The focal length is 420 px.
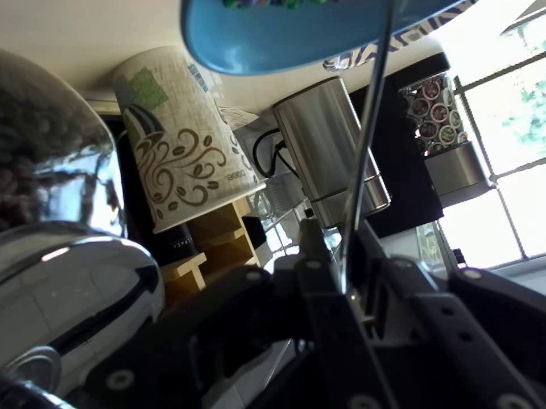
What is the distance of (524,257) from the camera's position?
153.14 inches

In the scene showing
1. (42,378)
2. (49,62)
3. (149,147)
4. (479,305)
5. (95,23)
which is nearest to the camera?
(479,305)

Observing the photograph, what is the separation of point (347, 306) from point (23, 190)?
10.5cm

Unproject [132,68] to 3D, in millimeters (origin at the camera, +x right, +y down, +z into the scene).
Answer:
(-93, -90, 272)

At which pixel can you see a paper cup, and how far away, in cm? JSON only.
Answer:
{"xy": [186, 142], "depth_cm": 27.0}

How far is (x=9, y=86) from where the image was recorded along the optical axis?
0.467 feet

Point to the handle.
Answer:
[371,113]

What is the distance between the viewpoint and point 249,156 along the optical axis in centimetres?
89.3

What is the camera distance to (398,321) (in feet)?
0.397

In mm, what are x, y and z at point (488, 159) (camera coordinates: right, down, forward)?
(1963, -413, 3895)

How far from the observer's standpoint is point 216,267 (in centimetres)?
46.4

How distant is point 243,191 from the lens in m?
0.278

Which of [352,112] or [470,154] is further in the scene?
[470,154]

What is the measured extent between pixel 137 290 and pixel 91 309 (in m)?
0.020

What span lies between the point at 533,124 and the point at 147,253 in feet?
14.171

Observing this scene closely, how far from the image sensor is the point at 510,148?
12.563 ft

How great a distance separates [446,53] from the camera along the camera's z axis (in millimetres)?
870

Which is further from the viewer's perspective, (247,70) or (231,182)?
(231,182)

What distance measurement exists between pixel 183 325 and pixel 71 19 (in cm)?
17.8
